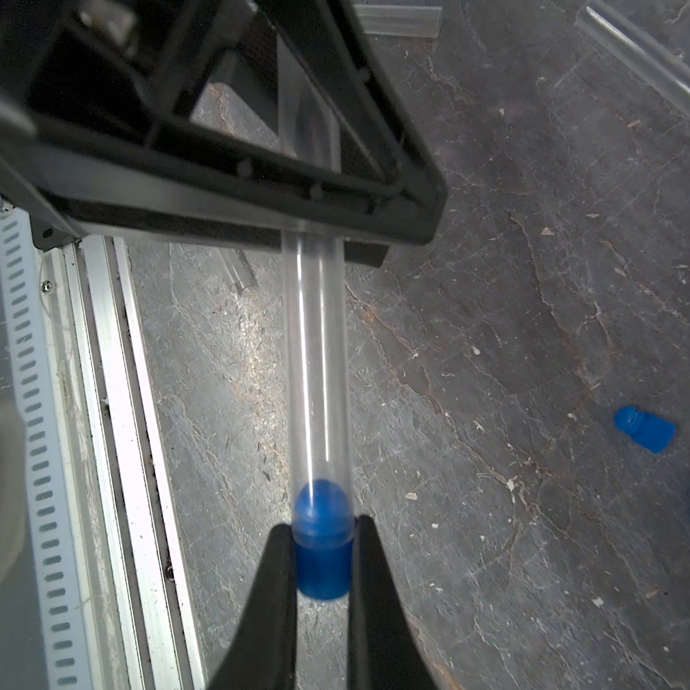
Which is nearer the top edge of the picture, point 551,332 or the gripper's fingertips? Point 551,332 is closer to the top edge than the gripper's fingertips.
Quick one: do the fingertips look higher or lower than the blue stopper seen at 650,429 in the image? The fingertips are lower in the image.
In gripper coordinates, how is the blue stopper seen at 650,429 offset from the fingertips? It's 16.6 cm right, 3.7 cm down and 9.0 cm forward in the gripper's frame.
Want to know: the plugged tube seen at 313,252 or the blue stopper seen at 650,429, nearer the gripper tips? The plugged tube is the nearer one.
